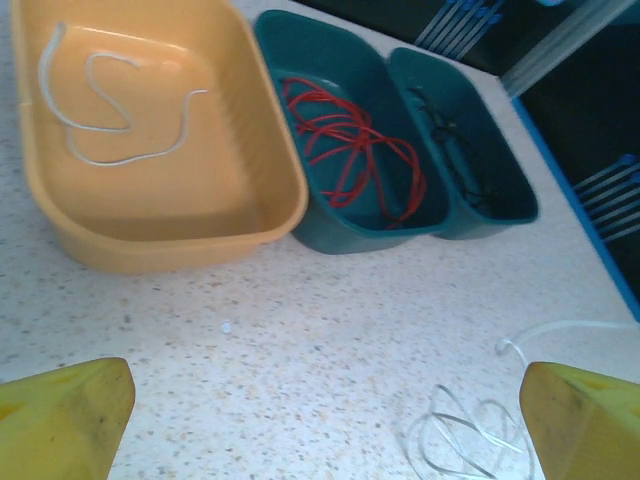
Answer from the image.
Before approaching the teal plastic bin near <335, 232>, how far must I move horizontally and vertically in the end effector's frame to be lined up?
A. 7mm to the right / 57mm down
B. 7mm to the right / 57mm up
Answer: A
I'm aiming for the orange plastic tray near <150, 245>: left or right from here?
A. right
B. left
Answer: B
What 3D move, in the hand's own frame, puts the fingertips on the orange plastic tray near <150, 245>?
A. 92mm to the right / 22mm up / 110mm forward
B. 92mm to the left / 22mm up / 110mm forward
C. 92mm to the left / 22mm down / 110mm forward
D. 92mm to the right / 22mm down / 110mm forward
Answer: C
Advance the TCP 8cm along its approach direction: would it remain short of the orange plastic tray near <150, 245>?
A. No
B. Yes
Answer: B
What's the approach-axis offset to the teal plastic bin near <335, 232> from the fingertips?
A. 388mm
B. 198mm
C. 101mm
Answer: B
